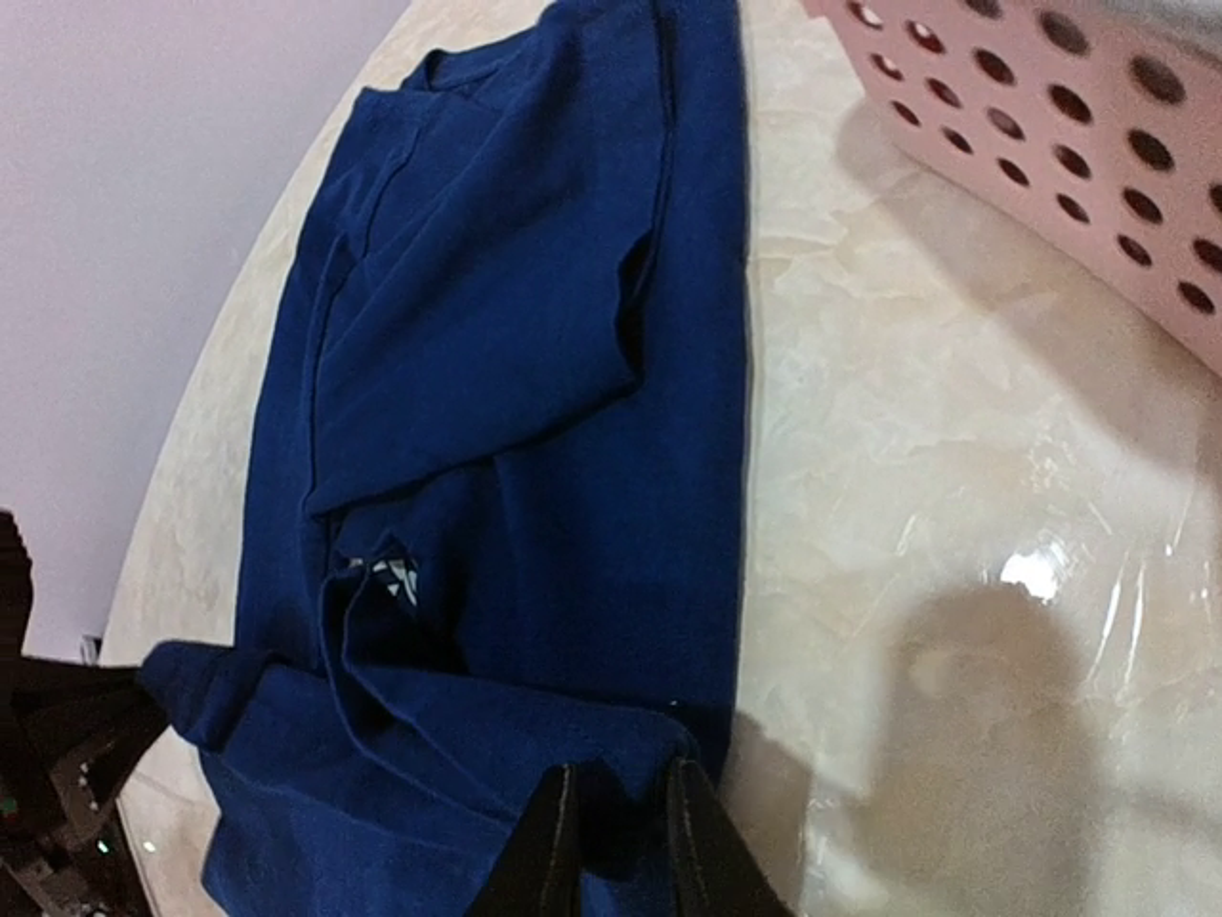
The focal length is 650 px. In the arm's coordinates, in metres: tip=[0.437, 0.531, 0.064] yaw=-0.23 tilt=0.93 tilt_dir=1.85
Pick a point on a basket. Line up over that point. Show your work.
Basket: pixel (1072, 115)
Spot straight below the gripper: (744, 756)
Error right in the image ~ 0.090 m
Error up in the image ~ 0.091 m
Image right, in the arm's axes = (cos(yaw), sin(yaw)) = (cos(-0.23), sin(-0.23)) = (0.974, -0.228)
Image up, in the arm's axes = (-sin(yaw), cos(yaw)) = (0.228, 0.974)
Move = error right * image right + error up * image up = 0.090 * (0.974, -0.228) + 0.091 * (0.228, 0.974) = (0.108, 0.068) m
Target = tip + move = (0.437, 0.531) + (0.108, 0.068) = (0.545, 0.599) m
Length of the move = sqrt(0.108**2 + 0.068**2) = 0.128 m
Lined up already (within 0.02 m)? 0.128 >= 0.02, so no
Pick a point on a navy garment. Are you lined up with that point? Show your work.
Navy garment: pixel (503, 415)
Spot straight below the gripper: (744, 756)
Error right in the image ~ -0.058 m
Error up in the image ~ 0.090 m
Image right, in the arm's axes = (cos(yaw), sin(yaw)) = (cos(-0.23), sin(-0.23)) = (0.974, -0.228)
Image up, in the arm's axes = (-sin(yaw), cos(yaw)) = (0.228, 0.974)
Move = error right * image right + error up * image up = -0.058 * (0.974, -0.228) + 0.090 * (0.228, 0.974) = (-0.036, 0.101) m
Target = tip + move = (0.437, 0.531) + (-0.036, 0.101) = (0.401, 0.632) m
Length of the move = sqrt((-0.036)**2 + 0.101**2) = 0.107 m
Lined up (within 0.02 m)? 0.107 >= 0.02, so no
